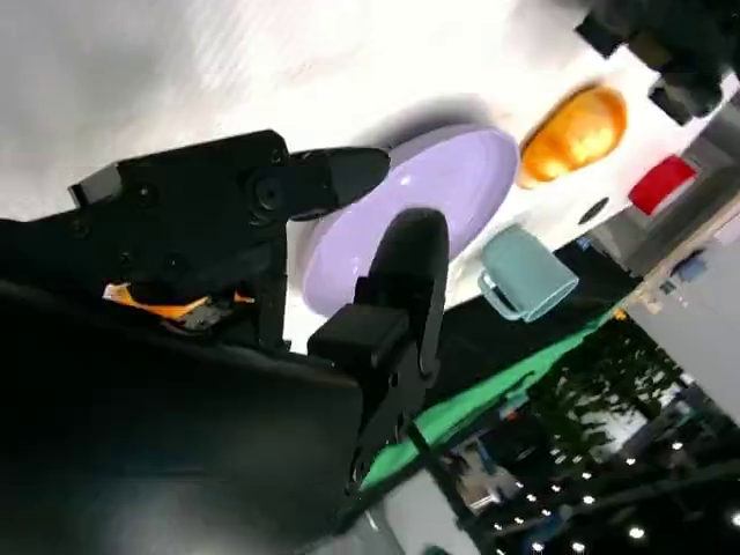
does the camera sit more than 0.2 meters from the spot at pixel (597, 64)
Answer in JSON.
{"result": true}
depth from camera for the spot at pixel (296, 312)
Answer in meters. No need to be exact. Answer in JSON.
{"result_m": 0.39}
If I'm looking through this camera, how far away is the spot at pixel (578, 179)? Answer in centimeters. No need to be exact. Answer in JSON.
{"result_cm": 54}
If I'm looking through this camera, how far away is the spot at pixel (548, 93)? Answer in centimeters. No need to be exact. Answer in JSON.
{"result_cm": 35}
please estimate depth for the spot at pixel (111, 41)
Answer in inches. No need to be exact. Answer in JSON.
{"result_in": 6}
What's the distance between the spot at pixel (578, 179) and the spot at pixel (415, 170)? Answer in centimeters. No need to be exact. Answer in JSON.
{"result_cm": 32}
